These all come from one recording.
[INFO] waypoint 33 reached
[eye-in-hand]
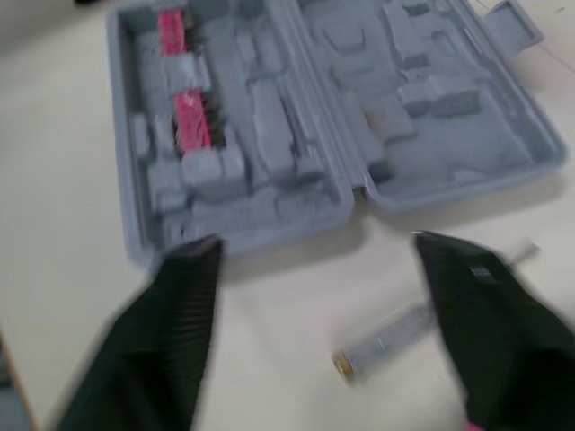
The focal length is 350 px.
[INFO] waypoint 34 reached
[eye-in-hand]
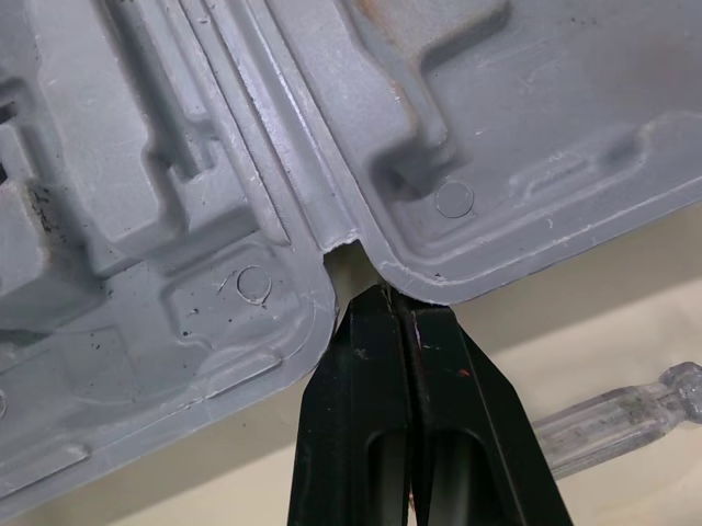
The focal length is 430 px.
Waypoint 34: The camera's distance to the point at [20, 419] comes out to 10.7 cm.
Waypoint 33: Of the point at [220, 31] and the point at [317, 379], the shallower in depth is the point at [317, 379].
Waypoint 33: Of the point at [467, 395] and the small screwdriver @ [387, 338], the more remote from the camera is the small screwdriver @ [387, 338].
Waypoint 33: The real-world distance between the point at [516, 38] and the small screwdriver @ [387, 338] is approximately 21.5 cm.
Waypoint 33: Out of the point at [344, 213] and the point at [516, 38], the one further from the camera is the point at [516, 38].
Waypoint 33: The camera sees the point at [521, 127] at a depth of 21.7 cm.
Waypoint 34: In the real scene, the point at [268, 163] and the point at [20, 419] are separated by 9.2 cm, point to point.
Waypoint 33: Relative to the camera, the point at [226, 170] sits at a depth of 19.9 cm.
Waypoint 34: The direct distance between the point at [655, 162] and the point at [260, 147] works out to 7.6 cm.
